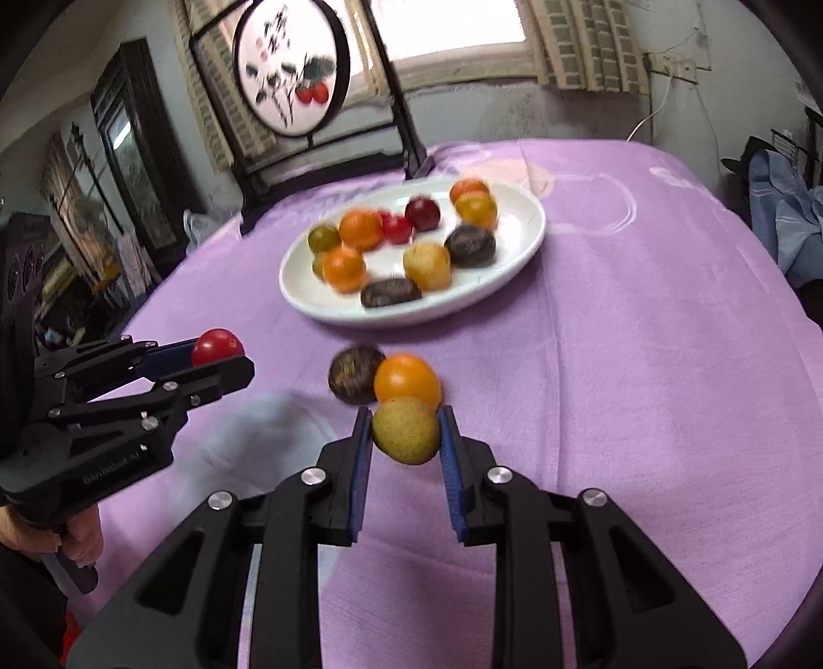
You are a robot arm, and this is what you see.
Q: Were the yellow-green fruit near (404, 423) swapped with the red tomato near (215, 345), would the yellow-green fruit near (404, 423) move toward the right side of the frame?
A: No.
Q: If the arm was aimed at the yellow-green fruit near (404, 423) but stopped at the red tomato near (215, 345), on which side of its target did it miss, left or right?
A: Left.
